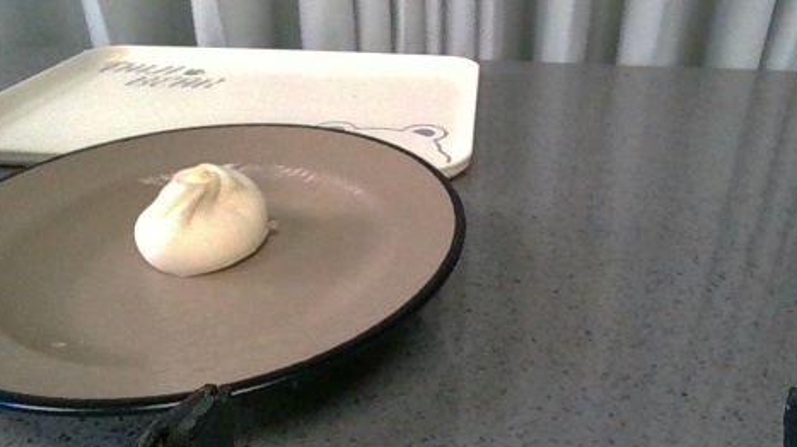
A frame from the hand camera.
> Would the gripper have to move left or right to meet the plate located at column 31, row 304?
left
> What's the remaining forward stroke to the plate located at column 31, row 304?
15.0 centimeters
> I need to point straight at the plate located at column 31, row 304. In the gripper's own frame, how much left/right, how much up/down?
left: 17.4 centimeters; down: 8.5 centimeters
